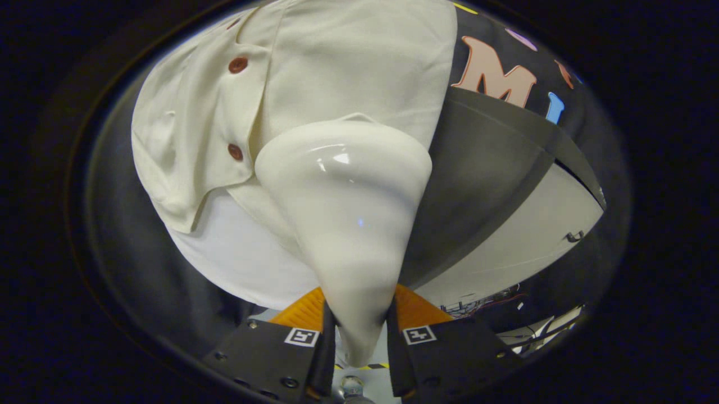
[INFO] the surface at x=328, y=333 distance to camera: 7.2 centimetres.
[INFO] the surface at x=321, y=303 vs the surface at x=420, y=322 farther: The surface at x=321, y=303.
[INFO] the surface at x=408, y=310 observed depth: 9.3 centimetres.
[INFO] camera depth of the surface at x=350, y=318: 9.3 centimetres.
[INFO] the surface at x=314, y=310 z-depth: 9.5 centimetres.
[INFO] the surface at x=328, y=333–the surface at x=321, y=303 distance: 3.5 centimetres.
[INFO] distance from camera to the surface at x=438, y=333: 5.9 centimetres.
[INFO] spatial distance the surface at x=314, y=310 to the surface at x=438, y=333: 7.7 centimetres.
